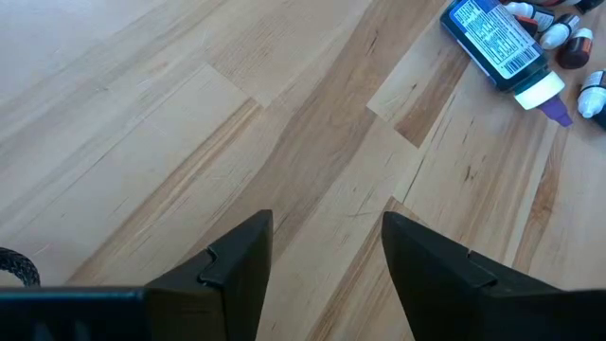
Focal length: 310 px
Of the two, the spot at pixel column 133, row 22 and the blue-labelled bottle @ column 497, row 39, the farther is the blue-labelled bottle @ column 497, row 39.
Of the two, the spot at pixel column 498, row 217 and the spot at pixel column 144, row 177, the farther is the spot at pixel column 498, row 217.
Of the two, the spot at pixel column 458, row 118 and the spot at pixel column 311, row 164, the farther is the spot at pixel column 458, row 118.
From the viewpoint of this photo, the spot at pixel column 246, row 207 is 15.6cm away.
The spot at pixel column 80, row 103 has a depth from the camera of 15.0cm.
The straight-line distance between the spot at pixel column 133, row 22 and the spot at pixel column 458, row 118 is 21.5cm.
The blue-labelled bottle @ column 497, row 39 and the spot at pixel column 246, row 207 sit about 20.8cm from each other.
